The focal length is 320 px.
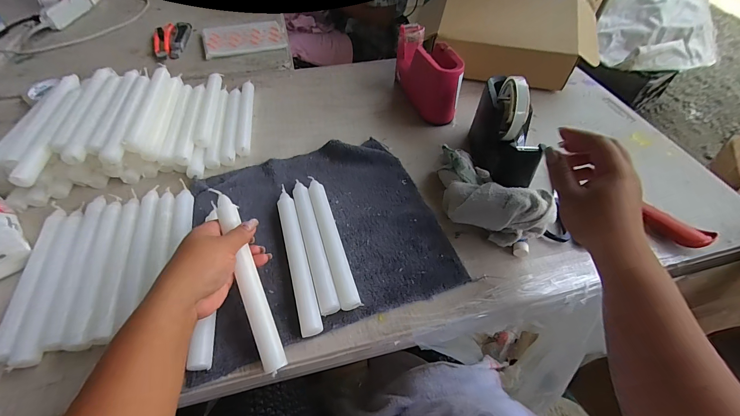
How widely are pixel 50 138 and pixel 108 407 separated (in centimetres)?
39.7

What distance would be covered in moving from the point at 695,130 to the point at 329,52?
2.083 meters

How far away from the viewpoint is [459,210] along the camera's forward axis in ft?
1.375

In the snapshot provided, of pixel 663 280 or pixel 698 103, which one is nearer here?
pixel 663 280

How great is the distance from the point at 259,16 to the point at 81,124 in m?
0.560

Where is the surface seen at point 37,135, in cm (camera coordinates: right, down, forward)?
(-44.7, -9.7, 43.1)

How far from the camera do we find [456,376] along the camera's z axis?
42.6cm

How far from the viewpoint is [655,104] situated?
6.149 ft

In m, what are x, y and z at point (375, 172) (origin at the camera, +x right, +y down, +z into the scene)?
(0.008, -0.055, 0.495)

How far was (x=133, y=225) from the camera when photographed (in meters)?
0.411

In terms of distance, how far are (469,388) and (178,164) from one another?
51.3 cm

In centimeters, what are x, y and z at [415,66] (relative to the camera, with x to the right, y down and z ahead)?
(7.9, -24.7, 55.9)

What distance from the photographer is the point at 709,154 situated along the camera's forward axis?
169.0 centimetres

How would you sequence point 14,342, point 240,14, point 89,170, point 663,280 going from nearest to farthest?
1. point 663,280
2. point 14,342
3. point 89,170
4. point 240,14

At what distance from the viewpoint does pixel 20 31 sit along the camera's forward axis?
76.7 centimetres

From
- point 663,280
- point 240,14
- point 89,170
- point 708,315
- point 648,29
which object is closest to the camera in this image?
point 663,280

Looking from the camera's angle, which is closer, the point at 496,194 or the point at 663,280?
the point at 663,280

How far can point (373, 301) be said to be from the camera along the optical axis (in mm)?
363

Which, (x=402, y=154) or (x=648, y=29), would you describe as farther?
(x=648, y=29)

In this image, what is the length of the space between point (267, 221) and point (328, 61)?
0.830 meters

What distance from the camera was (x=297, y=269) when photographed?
1.225ft

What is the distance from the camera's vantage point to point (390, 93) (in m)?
0.646

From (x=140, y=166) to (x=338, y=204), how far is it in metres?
0.302
